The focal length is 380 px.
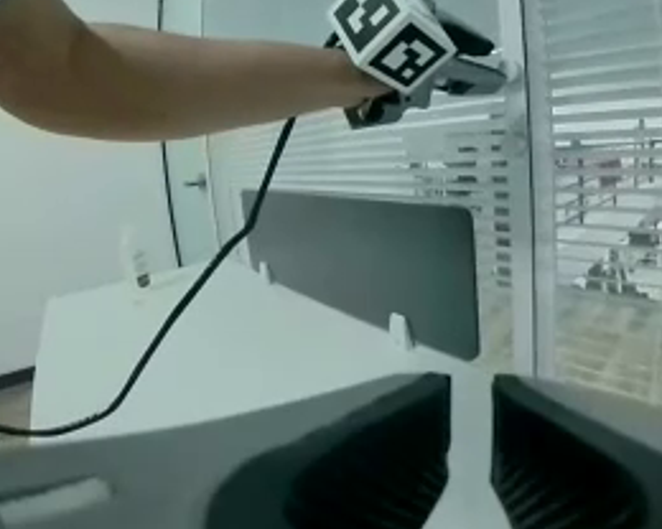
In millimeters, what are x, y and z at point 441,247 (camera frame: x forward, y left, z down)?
(530, -153, -21)

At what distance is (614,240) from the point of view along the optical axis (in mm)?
346

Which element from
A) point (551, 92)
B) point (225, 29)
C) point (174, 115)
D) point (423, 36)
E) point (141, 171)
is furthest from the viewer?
point (141, 171)

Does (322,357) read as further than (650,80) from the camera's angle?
Yes

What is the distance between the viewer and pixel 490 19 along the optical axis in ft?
1.284

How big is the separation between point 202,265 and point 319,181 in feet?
2.226

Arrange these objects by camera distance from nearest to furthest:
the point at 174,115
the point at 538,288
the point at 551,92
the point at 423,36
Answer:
the point at 423,36 < the point at 174,115 < the point at 551,92 < the point at 538,288

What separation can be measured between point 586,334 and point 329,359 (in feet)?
1.296

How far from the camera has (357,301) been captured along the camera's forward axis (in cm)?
74.4

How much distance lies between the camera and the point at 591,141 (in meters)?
0.339

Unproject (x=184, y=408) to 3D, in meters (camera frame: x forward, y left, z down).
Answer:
(0.580, 0.216, 0.208)

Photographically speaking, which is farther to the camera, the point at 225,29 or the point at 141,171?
the point at 141,171

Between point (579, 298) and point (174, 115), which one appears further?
point (579, 298)

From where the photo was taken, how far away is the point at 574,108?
345 mm

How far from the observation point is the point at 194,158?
5.160 ft

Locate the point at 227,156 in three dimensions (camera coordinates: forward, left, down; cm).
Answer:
(120.3, 32.9, -32.2)

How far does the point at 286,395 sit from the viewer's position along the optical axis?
1.888 feet

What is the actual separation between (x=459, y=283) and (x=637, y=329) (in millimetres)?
243

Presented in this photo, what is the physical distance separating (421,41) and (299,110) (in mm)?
124

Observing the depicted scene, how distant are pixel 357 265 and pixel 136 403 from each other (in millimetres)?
422

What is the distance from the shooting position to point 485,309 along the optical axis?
0.512 m

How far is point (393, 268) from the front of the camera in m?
0.633

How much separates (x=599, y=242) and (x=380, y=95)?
0.296 metres
